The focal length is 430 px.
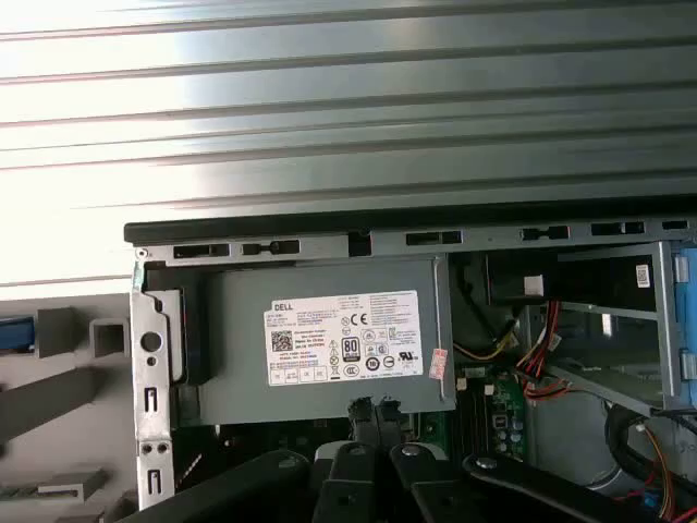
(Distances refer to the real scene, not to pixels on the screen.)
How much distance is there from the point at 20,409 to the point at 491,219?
0.313 metres

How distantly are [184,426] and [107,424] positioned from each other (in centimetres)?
20.1

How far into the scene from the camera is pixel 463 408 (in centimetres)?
34.8

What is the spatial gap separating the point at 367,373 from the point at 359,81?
0.886ft

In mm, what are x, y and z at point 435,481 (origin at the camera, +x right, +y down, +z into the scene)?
(20, 48, 97)

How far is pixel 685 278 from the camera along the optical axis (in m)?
0.211

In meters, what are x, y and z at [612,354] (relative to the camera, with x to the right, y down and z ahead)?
(0.217, 0.072, 0.350)

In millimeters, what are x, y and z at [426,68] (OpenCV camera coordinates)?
(69, -175, 378)

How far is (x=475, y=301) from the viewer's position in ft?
1.201

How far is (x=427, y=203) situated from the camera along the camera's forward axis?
1.230ft

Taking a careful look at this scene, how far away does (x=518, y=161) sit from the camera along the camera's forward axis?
0.377 m

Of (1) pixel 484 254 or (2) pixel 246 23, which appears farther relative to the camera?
(2) pixel 246 23

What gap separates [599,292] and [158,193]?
13.74 inches

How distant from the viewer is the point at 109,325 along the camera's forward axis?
33.1 centimetres

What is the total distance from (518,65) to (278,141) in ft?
0.734

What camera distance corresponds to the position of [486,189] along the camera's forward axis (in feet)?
1.233

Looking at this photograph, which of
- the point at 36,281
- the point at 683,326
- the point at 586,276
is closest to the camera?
the point at 683,326

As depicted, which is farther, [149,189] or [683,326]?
[149,189]

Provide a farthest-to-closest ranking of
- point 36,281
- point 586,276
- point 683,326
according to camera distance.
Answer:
point 36,281 > point 586,276 > point 683,326

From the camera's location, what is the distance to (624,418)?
300 millimetres

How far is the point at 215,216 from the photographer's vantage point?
0.372m

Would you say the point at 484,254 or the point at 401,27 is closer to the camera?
the point at 484,254

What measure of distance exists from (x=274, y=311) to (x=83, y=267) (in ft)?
0.818
